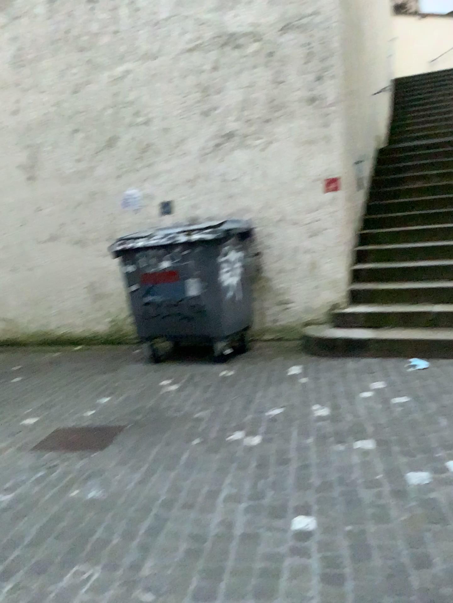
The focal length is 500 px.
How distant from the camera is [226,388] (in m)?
3.90

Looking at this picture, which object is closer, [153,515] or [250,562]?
[250,562]

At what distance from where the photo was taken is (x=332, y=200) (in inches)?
187

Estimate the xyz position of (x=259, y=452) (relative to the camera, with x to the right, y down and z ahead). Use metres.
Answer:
(0.19, 0.89, 2.82)

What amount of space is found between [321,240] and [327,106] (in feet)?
4.12

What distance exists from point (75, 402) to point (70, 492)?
140 cm

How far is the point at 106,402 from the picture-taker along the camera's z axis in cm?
389

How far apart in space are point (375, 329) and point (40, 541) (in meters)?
3.17

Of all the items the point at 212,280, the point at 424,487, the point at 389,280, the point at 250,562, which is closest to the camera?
the point at 250,562

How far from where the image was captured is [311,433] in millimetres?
2982

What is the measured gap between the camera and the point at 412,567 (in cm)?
187

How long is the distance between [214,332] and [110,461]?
73.6 inches

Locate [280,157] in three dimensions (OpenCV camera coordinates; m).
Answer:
(0.54, -1.35, 4.90)

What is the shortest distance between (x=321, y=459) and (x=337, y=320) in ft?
6.99

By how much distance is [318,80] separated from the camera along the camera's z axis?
4.73 m

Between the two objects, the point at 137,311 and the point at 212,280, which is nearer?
the point at 212,280

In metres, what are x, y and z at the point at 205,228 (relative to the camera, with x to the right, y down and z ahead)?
(-0.19, -0.63, 4.74)

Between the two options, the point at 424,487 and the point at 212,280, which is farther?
the point at 212,280

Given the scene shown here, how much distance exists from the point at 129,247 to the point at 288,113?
2.02 m

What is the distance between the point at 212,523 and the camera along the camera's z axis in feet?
7.38

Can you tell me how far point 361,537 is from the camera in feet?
6.77

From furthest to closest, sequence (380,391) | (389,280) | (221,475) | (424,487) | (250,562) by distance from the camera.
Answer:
1. (389,280)
2. (380,391)
3. (221,475)
4. (424,487)
5. (250,562)

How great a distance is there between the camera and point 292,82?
15.8ft
